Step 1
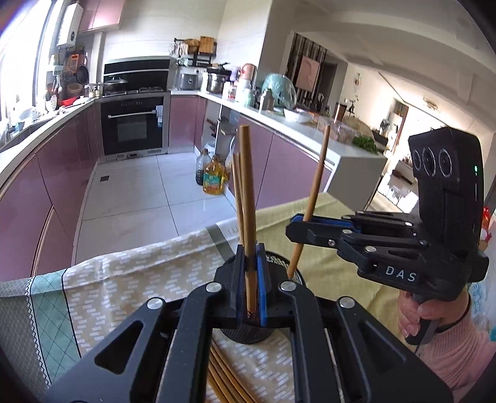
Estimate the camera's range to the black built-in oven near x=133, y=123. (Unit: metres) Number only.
1.728

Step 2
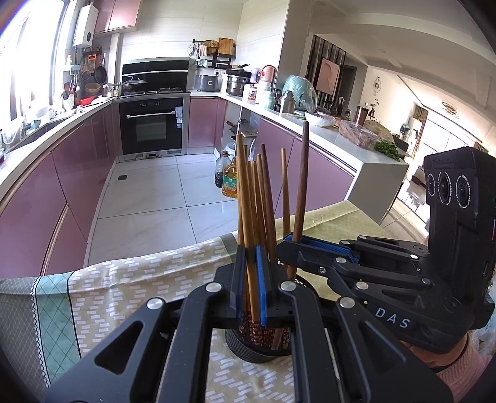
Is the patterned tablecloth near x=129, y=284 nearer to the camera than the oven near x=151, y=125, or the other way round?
patterned tablecloth

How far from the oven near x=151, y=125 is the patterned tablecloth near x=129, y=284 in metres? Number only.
2.106

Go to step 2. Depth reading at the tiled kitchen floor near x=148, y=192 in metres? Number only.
1.544

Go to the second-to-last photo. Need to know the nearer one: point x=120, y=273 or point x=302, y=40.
point x=120, y=273

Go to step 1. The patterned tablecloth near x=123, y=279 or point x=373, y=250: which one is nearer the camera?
point x=373, y=250

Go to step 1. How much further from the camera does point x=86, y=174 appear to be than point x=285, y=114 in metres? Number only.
0.300

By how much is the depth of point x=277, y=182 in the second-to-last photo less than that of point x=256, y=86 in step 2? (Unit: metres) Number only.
0.537

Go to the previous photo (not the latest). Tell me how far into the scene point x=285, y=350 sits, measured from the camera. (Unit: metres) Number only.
0.190

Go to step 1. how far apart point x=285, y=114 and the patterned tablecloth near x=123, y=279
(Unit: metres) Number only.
1.105

